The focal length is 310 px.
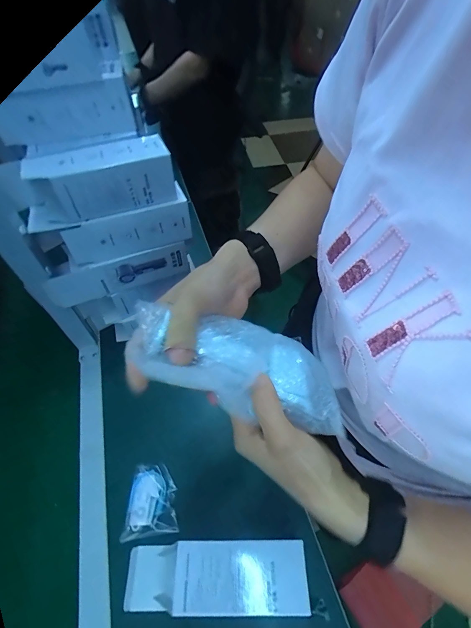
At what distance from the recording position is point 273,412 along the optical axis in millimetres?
245

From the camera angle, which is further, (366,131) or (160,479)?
(160,479)

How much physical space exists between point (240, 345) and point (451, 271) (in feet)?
0.495

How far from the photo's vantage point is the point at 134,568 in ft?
1.432

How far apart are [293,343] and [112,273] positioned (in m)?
0.360

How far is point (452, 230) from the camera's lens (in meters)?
0.168

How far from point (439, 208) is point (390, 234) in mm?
27

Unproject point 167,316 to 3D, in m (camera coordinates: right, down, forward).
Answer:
(-0.056, 0.002, 0.256)

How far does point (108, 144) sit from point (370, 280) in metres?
0.424

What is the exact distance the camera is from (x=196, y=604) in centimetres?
36.7

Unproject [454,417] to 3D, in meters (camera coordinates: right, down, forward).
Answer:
(0.110, 0.052, 0.156)

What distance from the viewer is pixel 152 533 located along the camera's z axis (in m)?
0.454

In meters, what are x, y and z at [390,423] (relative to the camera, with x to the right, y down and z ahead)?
(0.096, 0.068, 0.192)

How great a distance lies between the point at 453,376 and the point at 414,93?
6.12 inches

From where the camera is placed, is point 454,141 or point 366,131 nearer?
point 454,141

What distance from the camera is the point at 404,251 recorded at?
187 millimetres

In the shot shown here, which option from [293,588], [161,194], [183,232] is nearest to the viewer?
[293,588]

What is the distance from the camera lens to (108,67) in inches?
17.29

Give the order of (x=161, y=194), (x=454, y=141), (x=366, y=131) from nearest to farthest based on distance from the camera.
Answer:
(x=454, y=141), (x=366, y=131), (x=161, y=194)

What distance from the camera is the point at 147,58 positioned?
3.327ft

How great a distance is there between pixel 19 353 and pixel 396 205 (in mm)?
917

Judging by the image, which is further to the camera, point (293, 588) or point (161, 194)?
point (161, 194)

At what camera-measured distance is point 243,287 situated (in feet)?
0.998
